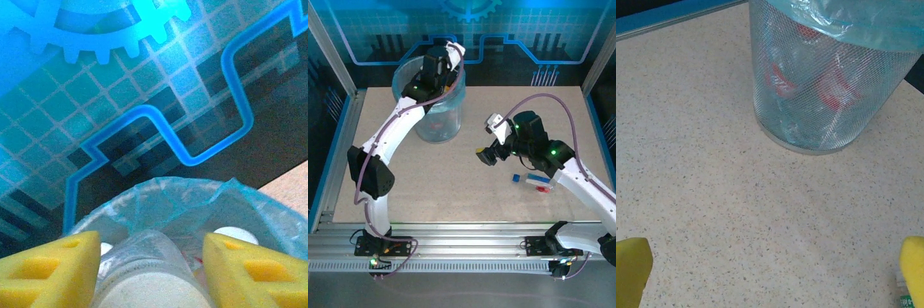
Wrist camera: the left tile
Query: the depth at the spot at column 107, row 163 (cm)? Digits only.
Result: 37
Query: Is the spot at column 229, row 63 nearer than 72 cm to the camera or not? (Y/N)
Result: Y.
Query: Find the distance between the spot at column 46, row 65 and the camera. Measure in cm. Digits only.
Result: 28
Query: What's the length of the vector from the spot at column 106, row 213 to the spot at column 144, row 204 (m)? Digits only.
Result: 0.04
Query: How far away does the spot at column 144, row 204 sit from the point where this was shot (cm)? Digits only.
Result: 23
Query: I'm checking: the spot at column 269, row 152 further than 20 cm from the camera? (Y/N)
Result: Y.
